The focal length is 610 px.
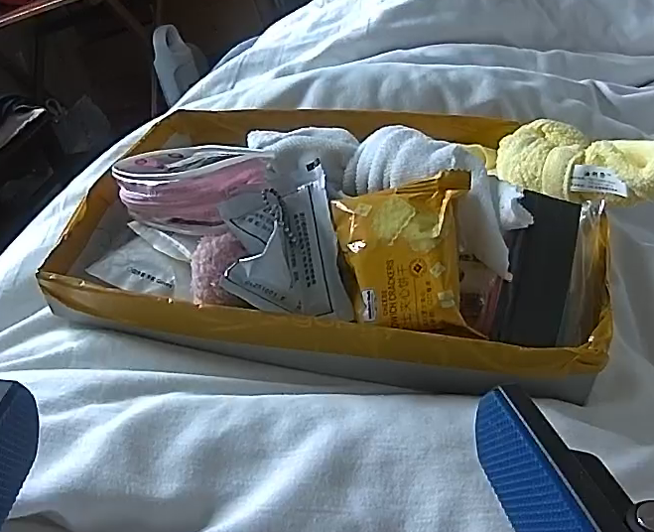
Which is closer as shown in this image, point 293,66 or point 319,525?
point 319,525

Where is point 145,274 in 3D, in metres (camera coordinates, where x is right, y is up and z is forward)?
(-0.099, -0.005, 0.325)

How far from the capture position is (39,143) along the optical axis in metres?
1.632

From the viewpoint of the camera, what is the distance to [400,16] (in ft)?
2.213

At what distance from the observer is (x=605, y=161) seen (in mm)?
288

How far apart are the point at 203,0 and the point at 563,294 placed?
2323 millimetres

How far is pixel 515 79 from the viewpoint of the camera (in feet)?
1.519

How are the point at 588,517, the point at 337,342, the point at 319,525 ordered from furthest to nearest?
the point at 337,342 > the point at 319,525 > the point at 588,517

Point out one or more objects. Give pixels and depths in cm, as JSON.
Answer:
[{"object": "fuzzy pink ball", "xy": [210, 273], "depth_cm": 28.0}, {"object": "pink pouch", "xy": [187, 176], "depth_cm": 30.1}, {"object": "shallow yellow box", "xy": [316, 327], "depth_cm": 26.5}, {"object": "yellow snack packet", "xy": [399, 262], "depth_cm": 26.3}, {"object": "yellow fluffy cloth", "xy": [592, 152], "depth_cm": 29.8}]

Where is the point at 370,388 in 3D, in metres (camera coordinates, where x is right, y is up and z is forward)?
(0.020, -0.056, 0.274)

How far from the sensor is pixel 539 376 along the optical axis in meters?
0.245

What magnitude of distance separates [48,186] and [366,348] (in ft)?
5.624

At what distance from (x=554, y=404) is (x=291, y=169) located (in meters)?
0.181

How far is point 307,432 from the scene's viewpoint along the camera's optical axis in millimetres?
225

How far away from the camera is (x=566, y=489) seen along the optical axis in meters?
0.084

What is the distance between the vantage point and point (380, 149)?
12.00 inches

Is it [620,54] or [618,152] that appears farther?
[620,54]

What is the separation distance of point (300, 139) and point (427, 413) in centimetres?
17.3
